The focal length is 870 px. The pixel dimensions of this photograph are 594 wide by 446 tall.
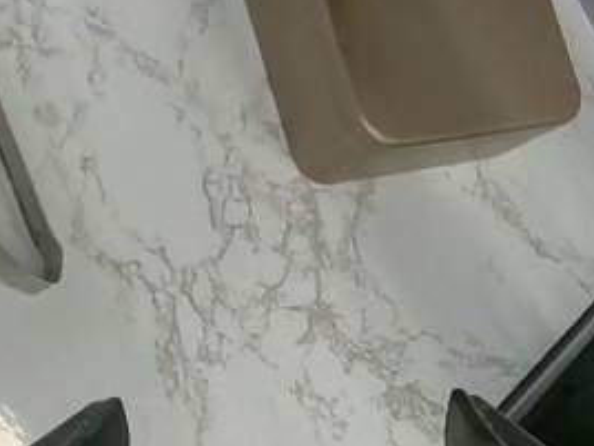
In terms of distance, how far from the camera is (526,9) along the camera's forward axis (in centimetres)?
54.0

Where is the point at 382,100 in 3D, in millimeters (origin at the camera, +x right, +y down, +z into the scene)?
(44, -62, 457)

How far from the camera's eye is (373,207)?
527mm

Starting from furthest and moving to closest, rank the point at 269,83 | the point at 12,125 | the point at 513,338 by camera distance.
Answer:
the point at 513,338
the point at 269,83
the point at 12,125

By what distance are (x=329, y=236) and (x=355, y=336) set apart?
0.059 meters

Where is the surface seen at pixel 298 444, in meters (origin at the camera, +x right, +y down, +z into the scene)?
(0.001, 0.118, 0.455)

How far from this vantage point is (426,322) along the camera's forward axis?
0.524 m

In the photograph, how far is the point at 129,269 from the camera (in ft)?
1.419

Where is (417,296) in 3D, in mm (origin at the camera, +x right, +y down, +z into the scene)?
(73, 45, 527)

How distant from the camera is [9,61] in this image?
1.416 ft

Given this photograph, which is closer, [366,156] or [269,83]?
[366,156]

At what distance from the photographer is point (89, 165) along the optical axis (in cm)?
43.8

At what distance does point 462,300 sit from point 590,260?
0.131 meters

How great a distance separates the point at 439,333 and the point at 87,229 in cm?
22.4

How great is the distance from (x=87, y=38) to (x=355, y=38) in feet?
0.453

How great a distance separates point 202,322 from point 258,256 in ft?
0.171

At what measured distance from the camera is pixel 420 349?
51.5 cm

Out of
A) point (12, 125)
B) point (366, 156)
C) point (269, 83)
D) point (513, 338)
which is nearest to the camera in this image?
point (12, 125)

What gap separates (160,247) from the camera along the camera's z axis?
445 millimetres

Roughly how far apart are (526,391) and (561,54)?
211 millimetres

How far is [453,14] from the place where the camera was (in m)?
0.504

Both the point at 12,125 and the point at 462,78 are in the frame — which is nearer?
the point at 12,125

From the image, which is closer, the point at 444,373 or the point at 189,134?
the point at 189,134
